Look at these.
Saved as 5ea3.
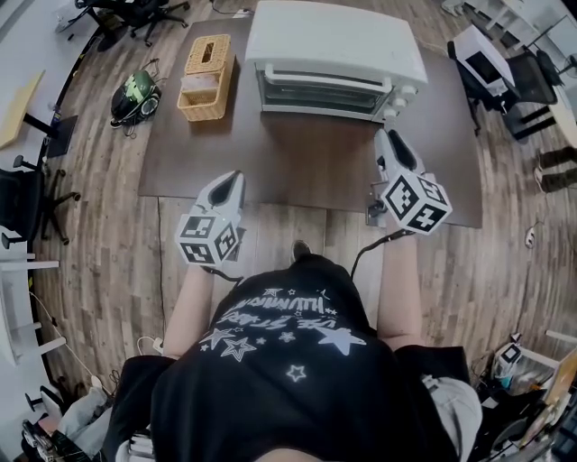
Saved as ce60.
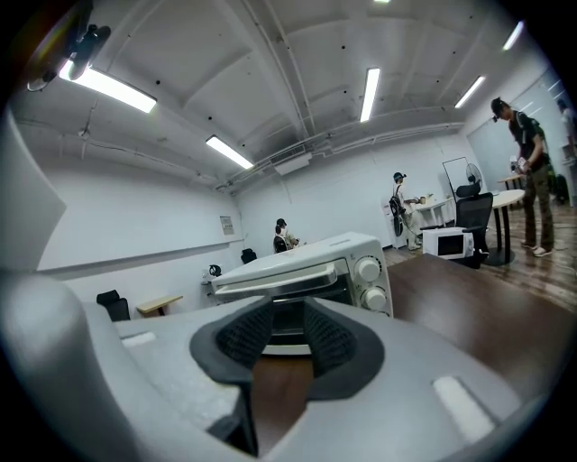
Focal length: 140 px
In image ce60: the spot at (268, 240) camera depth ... 13.2 ft
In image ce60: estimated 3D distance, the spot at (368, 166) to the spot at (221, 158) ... 12.1 ft
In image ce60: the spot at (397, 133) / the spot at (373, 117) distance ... 2.5 ft
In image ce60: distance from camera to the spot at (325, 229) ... 11.5 ft
